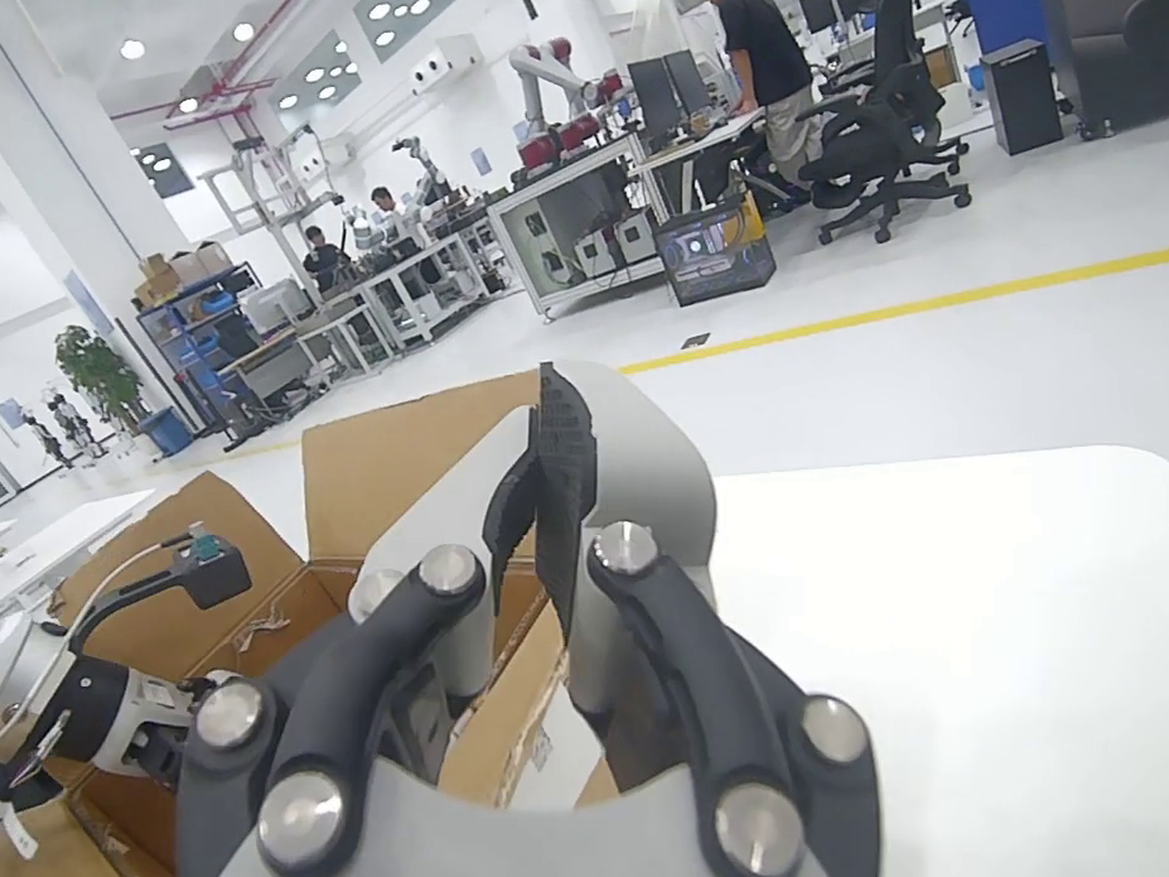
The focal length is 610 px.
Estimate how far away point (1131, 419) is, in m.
1.189
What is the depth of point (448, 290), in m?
5.358
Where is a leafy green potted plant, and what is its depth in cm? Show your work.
Position in the image: (96, 365)
Endpoints: (62, 331), (141, 421)
Apparent size = sqrt((141 - 62)^2 + (421 - 331)^2) = 120 px
Real size: about 88.7 cm
Distance from the camera = focal length * real size / apparent size = 610 * 88.7 / 120 = 450.9 cm
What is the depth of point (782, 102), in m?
2.985
